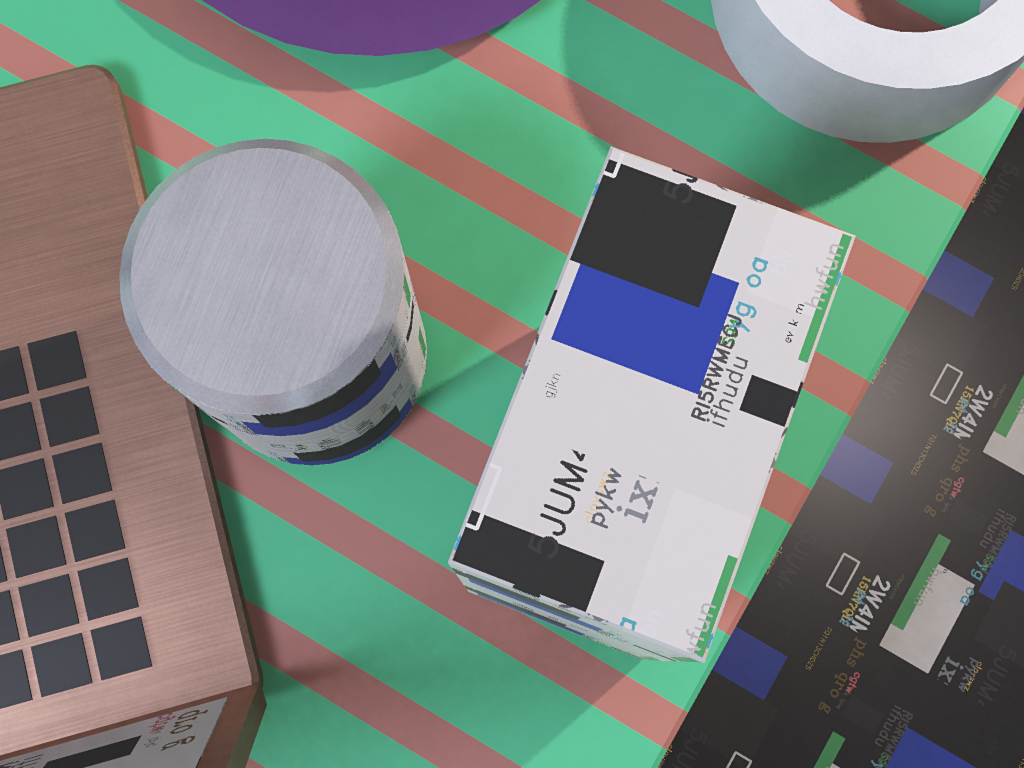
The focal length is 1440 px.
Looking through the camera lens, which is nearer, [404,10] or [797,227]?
[797,227]

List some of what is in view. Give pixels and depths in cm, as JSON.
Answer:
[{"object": "box", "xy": [651, 411], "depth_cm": 32.2}]

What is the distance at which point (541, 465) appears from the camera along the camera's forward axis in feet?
1.049

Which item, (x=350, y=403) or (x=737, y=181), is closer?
(x=350, y=403)

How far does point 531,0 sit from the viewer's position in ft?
1.599

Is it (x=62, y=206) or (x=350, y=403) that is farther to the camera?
(x=62, y=206)

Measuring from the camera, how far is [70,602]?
452mm

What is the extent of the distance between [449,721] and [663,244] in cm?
19.7

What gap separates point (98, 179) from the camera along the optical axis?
1.571 ft

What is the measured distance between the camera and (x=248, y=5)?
1.601ft

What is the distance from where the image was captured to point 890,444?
3.773ft

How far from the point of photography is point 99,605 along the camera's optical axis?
0.452 meters

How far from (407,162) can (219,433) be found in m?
0.111

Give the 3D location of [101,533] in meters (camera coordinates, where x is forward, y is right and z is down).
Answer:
(0.456, -0.130, 0.047)

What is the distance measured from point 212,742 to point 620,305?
6.79 inches

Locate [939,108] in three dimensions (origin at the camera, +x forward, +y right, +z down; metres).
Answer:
(0.466, 0.138, -0.089)

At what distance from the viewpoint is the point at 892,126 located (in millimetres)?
478

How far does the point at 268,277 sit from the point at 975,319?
910 mm
